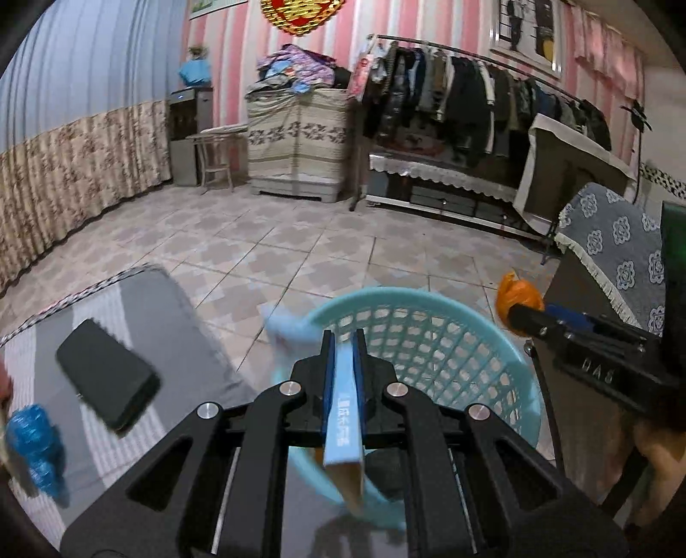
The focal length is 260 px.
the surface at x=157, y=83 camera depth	1.62m
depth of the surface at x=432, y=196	1.83m
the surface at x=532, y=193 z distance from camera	1.41m
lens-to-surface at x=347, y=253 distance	1.37m
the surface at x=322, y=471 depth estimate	0.14m
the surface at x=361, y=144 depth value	1.91m
